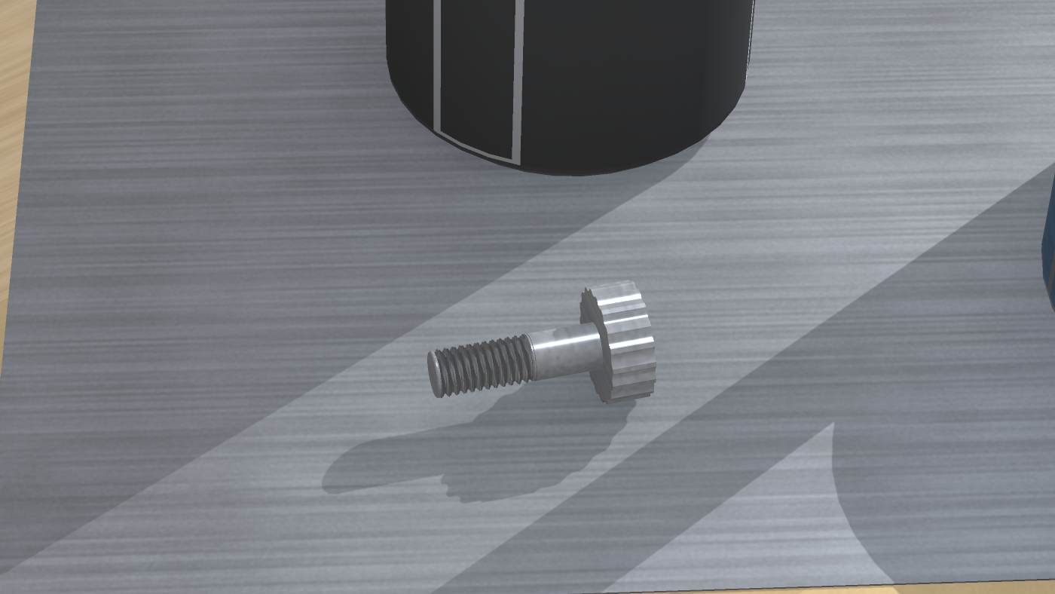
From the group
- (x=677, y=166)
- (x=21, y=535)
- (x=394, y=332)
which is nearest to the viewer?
(x=21, y=535)

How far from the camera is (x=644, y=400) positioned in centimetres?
48.9

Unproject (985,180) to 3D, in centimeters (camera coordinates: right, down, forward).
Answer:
(8.1, -2.1, 53.0)

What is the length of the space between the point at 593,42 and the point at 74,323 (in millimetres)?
99

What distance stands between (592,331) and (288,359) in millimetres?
52

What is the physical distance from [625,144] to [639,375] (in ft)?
0.188

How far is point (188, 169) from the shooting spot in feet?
1.733

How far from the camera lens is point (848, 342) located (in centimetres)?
50.0

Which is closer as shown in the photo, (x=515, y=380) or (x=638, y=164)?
(x=515, y=380)

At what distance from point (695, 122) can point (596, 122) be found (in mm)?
21

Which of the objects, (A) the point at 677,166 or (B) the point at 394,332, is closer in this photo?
(B) the point at 394,332

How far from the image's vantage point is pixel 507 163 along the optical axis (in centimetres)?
52.4

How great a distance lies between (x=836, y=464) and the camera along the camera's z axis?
47.9cm

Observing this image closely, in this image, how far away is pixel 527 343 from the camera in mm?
479

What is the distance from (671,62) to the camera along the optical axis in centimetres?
51.2

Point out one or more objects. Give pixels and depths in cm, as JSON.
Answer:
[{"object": "bolt", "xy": [564, 351], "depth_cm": 47.9}]

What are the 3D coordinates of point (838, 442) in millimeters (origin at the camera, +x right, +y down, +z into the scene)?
(50, 23, 483)

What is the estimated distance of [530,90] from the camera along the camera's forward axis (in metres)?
0.511
